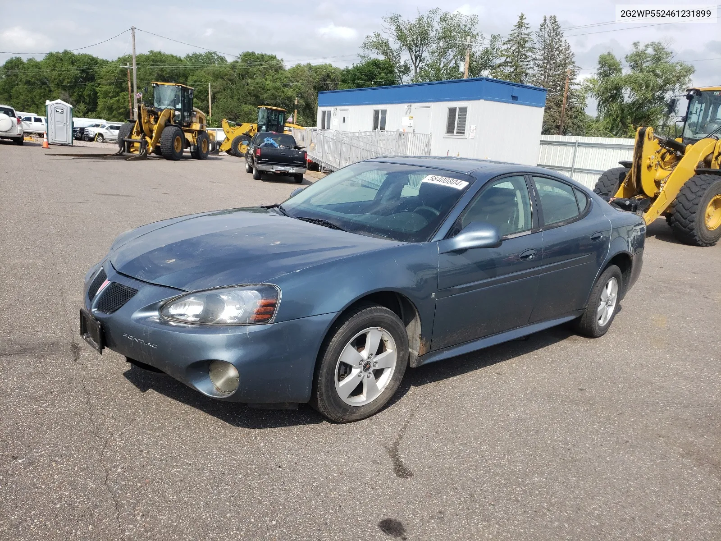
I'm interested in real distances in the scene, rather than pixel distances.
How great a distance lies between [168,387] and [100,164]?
1965cm

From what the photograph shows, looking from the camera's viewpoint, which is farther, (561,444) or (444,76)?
(444,76)

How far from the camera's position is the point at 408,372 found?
14.4 ft

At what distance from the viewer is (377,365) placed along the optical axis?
361 centimetres

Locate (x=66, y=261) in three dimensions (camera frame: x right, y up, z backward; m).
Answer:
(-3.29, 0.10, -6.88)

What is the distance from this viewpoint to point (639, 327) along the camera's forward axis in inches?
237

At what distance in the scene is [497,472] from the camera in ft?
10.5

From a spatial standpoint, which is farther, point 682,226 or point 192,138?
point 192,138

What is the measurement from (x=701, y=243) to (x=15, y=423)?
11.7 meters

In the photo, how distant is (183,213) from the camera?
36.7 ft

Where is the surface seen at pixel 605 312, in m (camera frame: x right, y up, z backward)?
(2.19, -0.38, -5.50)

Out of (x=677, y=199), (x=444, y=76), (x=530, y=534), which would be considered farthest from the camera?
(x=444, y=76)

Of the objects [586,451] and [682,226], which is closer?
[586,451]

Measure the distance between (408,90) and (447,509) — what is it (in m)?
27.4

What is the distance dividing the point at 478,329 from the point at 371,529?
187cm

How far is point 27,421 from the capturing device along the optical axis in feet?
10.7

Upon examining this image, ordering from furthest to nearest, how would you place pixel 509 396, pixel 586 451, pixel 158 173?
pixel 158 173
pixel 509 396
pixel 586 451

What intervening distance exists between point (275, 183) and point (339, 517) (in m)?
18.4

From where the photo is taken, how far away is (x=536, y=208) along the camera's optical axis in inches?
182

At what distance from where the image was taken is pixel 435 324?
3865mm

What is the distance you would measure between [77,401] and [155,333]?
2.78 feet

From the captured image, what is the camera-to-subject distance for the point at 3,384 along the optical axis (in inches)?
144

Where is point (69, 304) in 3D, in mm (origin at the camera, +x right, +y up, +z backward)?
(-2522, -298, -5316)
